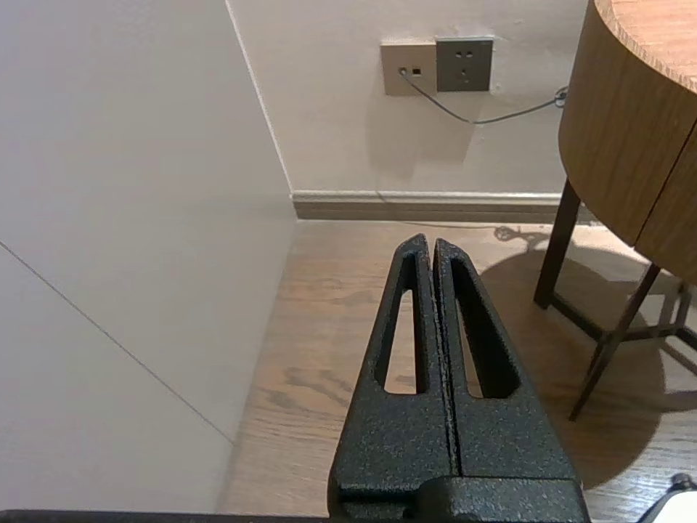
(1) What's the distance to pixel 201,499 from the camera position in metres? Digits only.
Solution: 0.853
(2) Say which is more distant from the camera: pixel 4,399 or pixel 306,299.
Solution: pixel 306,299
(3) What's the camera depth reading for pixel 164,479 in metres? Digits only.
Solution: 0.737
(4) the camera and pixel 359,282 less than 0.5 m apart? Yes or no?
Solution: No.
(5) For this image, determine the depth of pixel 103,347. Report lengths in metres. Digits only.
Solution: 0.595
